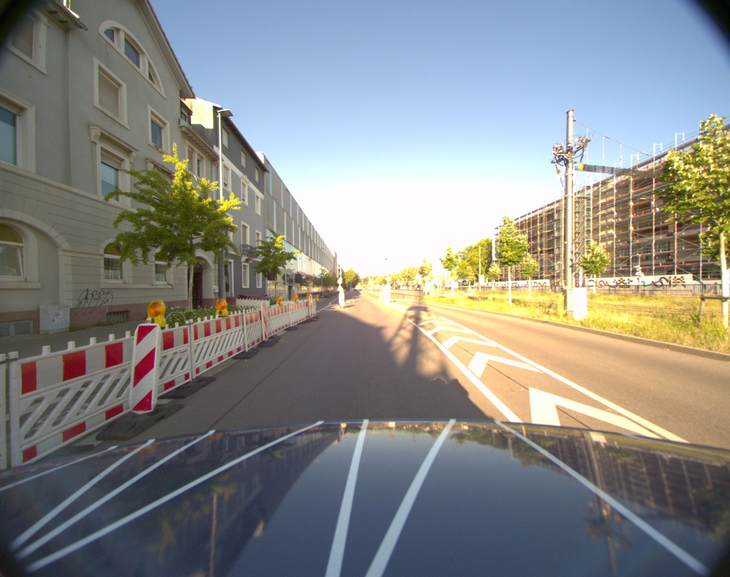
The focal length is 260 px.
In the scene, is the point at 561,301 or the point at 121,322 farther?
the point at 121,322

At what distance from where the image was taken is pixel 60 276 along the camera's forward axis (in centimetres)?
901

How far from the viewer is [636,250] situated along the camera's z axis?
41183mm

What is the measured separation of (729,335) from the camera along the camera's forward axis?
21.8 ft

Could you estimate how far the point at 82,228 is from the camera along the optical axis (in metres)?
9.67

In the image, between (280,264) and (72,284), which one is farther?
(280,264)

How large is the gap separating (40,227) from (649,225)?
71574 millimetres

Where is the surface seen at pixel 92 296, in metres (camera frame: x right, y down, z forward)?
(-10.70, 0.20, 10.01)

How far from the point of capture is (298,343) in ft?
27.1

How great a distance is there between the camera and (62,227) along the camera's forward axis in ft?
29.7

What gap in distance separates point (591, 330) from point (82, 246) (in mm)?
18096

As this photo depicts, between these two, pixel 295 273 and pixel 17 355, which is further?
pixel 295 273

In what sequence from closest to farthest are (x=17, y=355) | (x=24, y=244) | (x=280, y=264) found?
(x=17, y=355) < (x=24, y=244) < (x=280, y=264)

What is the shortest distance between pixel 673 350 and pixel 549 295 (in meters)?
30.9

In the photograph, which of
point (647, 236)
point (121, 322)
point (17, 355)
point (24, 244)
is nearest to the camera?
point (17, 355)

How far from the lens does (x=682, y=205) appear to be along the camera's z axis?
7.59 metres

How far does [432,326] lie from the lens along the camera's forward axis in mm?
10855

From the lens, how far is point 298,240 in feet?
153

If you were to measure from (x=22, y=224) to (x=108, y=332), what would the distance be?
4.13 m

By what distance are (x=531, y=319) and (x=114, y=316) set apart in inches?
716

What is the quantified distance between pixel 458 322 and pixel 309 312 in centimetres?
734

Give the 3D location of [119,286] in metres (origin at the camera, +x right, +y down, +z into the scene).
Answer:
(-10.71, -0.19, 11.14)

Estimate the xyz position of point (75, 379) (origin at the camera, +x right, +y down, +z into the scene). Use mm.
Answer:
(-2930, 885, 2582)
